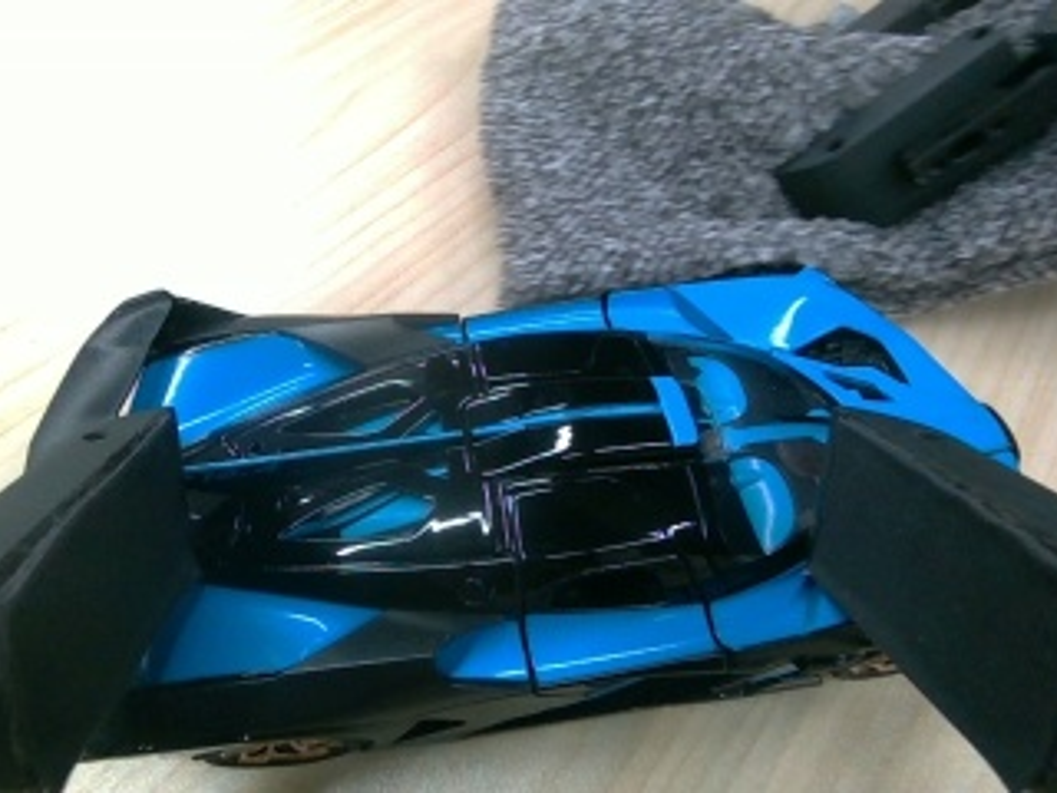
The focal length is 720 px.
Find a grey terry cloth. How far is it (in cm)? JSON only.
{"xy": [655, 97], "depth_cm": 14.9}
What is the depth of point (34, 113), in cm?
19.6
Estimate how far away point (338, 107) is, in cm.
19.7
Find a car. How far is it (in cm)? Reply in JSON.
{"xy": [503, 490], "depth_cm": 9.9}
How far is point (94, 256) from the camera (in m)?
0.167
